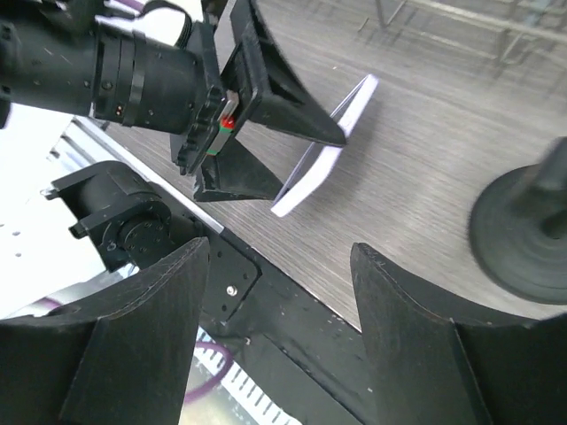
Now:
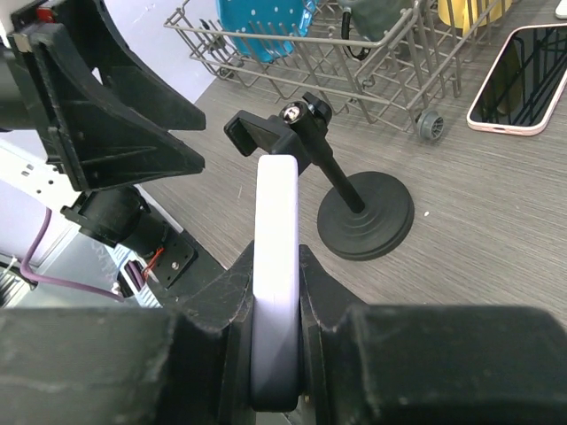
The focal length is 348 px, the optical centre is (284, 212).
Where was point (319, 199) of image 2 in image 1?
[457, 198]
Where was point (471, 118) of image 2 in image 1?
out of view
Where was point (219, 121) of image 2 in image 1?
hidden
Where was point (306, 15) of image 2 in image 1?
out of view
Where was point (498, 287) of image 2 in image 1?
out of view
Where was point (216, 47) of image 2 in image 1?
out of view
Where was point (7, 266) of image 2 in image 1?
out of view
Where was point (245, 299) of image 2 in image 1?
on the gripper
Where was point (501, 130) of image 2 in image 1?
out of view
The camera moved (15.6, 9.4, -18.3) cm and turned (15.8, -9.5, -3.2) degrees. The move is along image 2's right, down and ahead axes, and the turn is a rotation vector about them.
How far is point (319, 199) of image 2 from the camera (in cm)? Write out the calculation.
In image 1: (457, 198)
Lens distortion: small
Without the rotation = (457, 198) rotated by (-15.8, 9.5, 3.2) degrees = (542, 313)
Disparity in x = 542 - 319 = 223 px
Pixels from centre = 542 - 284 = 258 px
Depth = (focal length · move right - pixels from centre · move ahead) / disparity = (348 · 15.6 - 258 · (-18.3)) / 223 = (5428.8 - (-4721.4)) / 223 = 10150.2 / 223 = 45.5 cm
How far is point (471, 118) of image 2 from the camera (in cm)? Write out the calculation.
In image 1: out of view, so can't triangulate
Depth ≈ 38.8 cm
